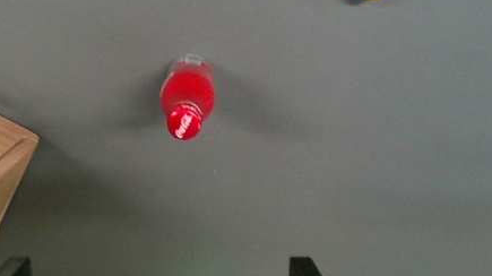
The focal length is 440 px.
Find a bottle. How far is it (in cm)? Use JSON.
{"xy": [186, 93], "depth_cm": 37.9}
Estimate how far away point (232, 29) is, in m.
0.498
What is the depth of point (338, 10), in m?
0.491
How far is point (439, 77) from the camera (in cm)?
51.1
